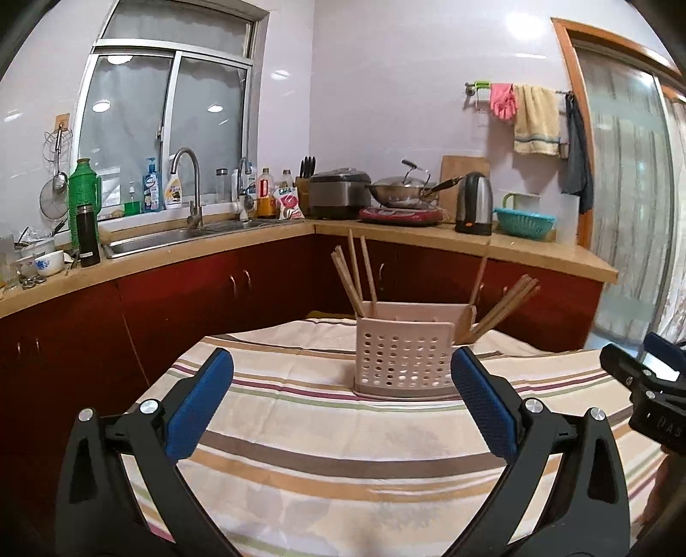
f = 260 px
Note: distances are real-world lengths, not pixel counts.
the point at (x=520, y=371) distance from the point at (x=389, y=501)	0.366 metres
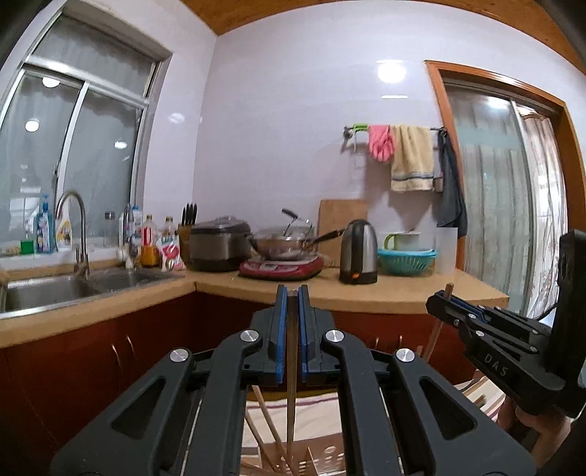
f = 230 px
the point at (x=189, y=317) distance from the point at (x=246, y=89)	1.515 metres
